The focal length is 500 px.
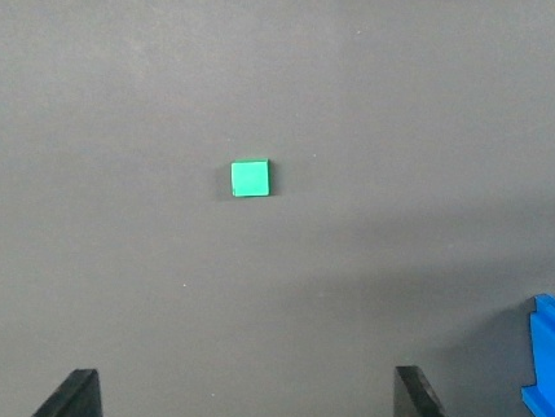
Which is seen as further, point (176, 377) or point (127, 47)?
point (176, 377)

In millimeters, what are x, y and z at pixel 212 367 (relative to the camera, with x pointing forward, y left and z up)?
(604, 78, -192)

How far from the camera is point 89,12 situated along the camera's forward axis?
1.731 ft

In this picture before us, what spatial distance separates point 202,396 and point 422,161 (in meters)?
0.383

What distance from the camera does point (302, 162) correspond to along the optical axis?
55.4 cm

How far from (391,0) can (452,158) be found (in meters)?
0.179

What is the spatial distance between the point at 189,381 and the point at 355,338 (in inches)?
8.17

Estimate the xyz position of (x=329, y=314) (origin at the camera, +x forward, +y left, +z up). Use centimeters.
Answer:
(58.7, -6.1, -12.4)

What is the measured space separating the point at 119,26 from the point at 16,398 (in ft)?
1.527

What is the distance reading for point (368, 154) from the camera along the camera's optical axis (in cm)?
55.0

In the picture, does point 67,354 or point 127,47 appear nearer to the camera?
point 127,47

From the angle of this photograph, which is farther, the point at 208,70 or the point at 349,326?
the point at 349,326

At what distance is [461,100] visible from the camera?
0.535 m

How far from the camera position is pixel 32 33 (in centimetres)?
53.3

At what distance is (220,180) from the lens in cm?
56.0

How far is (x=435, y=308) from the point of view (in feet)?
1.910

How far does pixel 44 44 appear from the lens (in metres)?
0.536

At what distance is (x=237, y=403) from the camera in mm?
613

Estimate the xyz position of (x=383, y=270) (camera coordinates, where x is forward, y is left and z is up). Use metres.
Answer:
(0.575, -0.122, -0.071)

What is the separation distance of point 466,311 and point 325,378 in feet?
0.608

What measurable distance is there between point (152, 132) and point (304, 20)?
203mm
